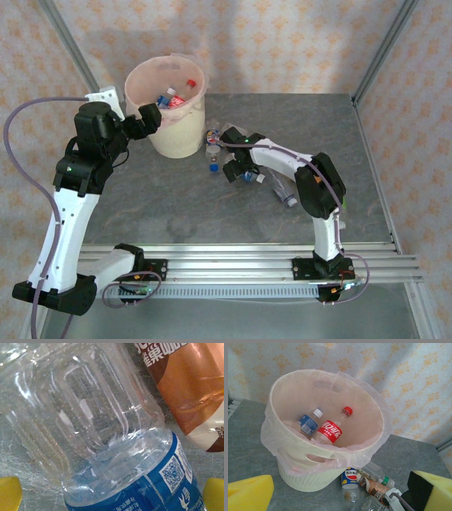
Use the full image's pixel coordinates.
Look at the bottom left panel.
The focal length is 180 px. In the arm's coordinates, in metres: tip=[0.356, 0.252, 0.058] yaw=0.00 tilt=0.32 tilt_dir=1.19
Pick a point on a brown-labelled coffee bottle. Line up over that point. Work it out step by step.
Brown-labelled coffee bottle: at (204, 376)
Going straight down, the gripper lands at: (113, 485)
Offset right in the image ≈ 0.036 m
Offset up in the image ≈ 0.054 m
Image right, in the arm's axes = (cos(yaw), sin(yaw)) = (cos(0.00), sin(0.00)) = (1.000, 0.000)
Image up, in the arm's axes = (-sin(yaw), cos(yaw)) = (0.000, 1.000)
Move = offset right × image right + offset up × image up = 0.036 × (1.000, 0.000) + 0.054 × (0.000, 1.000) = (0.036, 0.054) m
Goal = tip + move = (0.356, 0.252) + (0.036, 0.054) = (0.392, 0.306) m
Length of the move = √(0.036² + 0.054²) = 0.065 m
Lined up already (within 0.02 m)? 0.065 ≥ 0.02, so no
